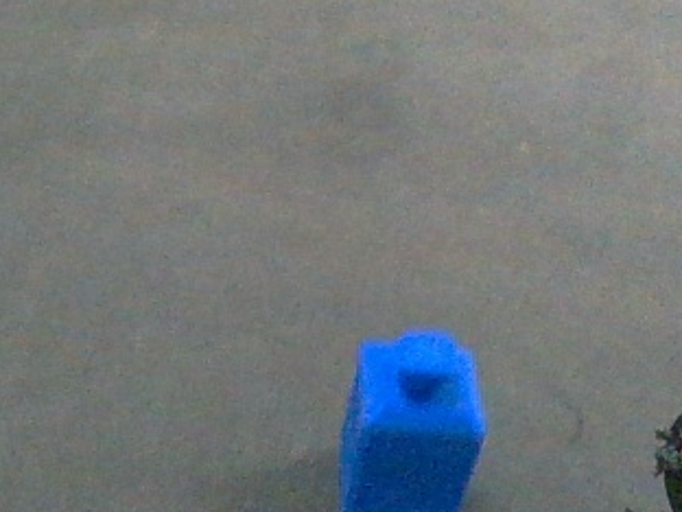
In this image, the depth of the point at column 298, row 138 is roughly 65.5 cm.
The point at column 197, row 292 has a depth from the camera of 49.2 cm.
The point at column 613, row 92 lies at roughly 79.0 cm from the camera.
